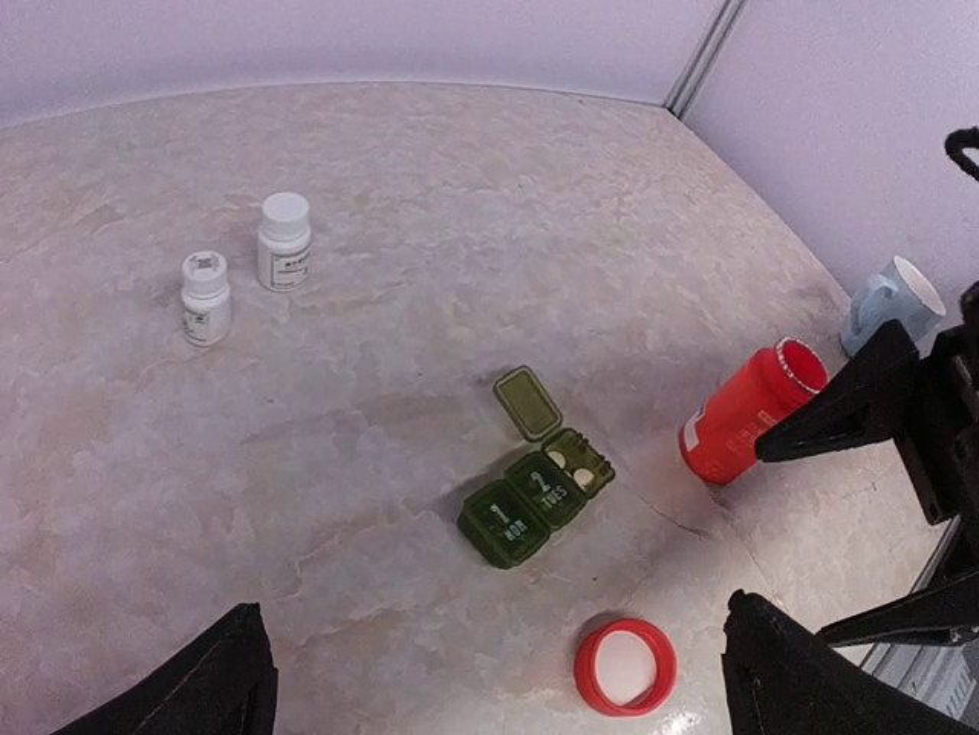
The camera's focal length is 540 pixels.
With y measured upward from the image's bottom edge, which of the orange-red plastic bottle near x=783, y=375 or the cap near x=283, y=210 comes first when sorting by y ascending?
(a) the orange-red plastic bottle (b) the cap

a

Which way, left or right in the camera view, would the cap near x=283, y=210 need to slide to close the horizontal gap with the orange-red plastic bottle near x=783, y=375?
(a) right (b) left

a

If someone viewed this photo upside down, would the cap near x=283, y=210 look higher than the orange-red plastic bottle near x=783, y=375 to them?
(a) no (b) yes

a

Using only one horizontal arrow key, which one, right or left, walks a crosshair from the orange-red plastic bottle near x=783, y=375 onto the cap near x=283, y=210?
(a) right (b) left

b

